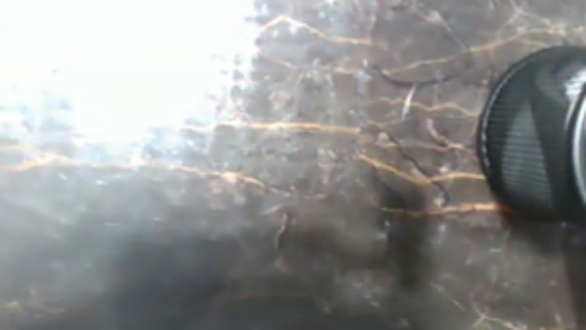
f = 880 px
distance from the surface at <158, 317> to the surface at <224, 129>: 0.092 m.
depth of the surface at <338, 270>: 0.415 m.
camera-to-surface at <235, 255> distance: 0.406 m.
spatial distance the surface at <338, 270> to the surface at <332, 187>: 0.040 m.
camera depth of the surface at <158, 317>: 0.401 m.
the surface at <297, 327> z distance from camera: 0.413 m.
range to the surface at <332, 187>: 0.411 m.
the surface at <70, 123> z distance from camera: 0.389 m.
